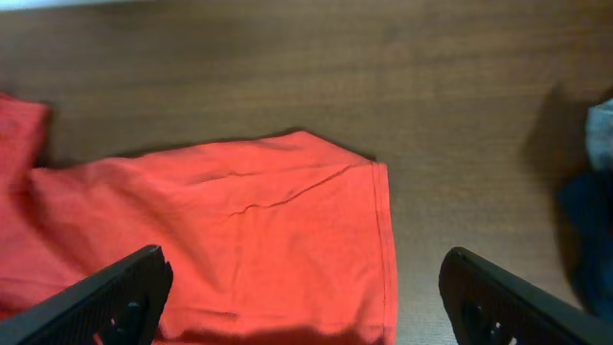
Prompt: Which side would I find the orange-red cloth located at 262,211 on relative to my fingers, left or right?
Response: left

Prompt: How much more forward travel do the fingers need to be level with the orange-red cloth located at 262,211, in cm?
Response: 20.6 cm

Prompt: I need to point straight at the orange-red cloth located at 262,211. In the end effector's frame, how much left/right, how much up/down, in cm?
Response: left by 4.4 cm; down by 10.1 cm

